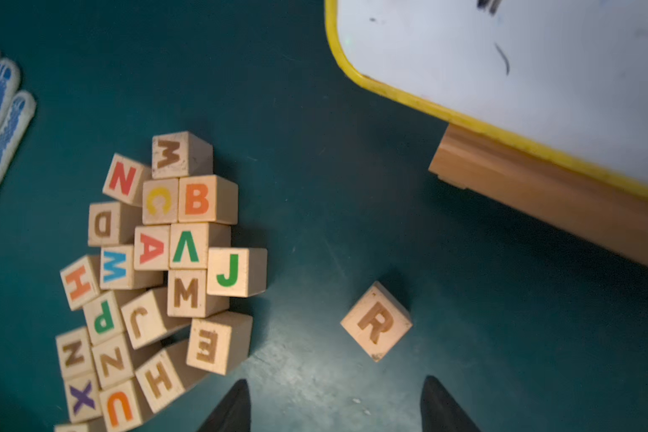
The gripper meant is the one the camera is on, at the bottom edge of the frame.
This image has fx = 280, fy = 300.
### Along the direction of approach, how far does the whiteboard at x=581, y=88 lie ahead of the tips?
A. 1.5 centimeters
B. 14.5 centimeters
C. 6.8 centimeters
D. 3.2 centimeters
C

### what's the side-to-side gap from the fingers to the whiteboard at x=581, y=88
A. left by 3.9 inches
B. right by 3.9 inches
B

